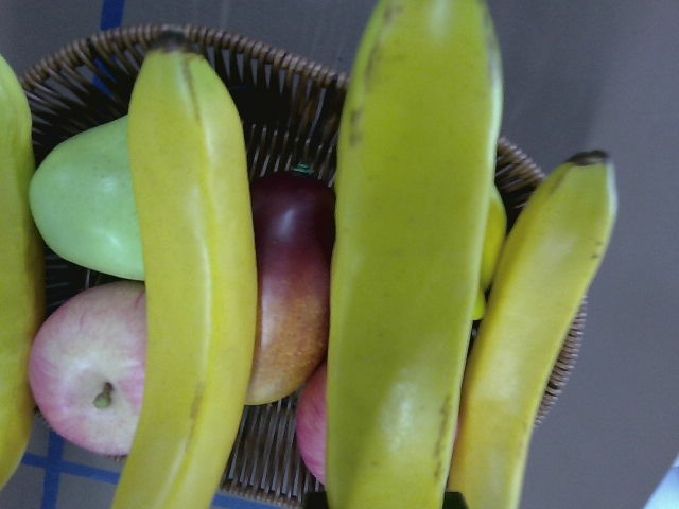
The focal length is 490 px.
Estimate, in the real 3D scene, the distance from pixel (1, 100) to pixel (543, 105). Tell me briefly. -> The Euclidean distance from pixel (1, 100) to pixel (543, 105) measures 0.243 m.
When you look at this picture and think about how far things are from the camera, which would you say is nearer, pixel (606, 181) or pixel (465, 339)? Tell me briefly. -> Of pixel (465, 339) and pixel (606, 181), the one nearer the lens is pixel (465, 339).
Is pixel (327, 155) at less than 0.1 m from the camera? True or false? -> false
